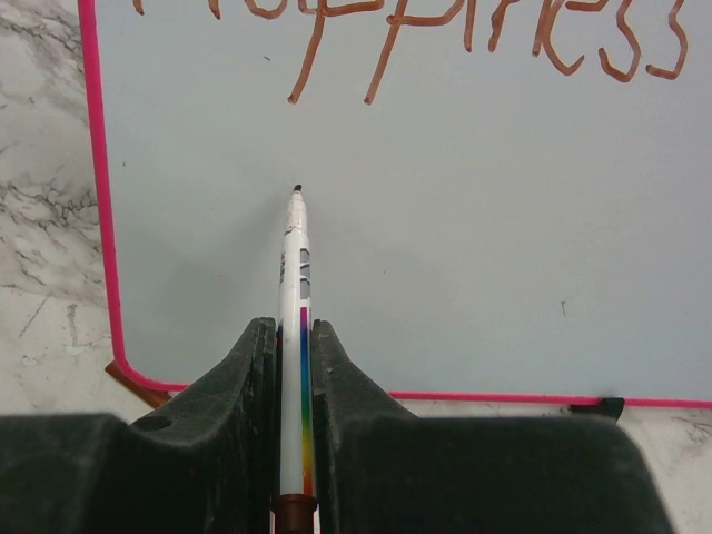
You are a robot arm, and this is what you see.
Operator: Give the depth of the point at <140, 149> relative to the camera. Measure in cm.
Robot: It's roughly 19 cm from the lens.
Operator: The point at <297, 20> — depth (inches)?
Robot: Estimated at 7 in.
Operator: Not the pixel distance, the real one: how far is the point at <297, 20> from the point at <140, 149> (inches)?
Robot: approx 3 in
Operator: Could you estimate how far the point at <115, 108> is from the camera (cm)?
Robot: Roughly 18 cm.
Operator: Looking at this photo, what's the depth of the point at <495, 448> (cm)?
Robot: Roughly 3 cm.
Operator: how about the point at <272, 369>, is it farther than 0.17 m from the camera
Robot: nope
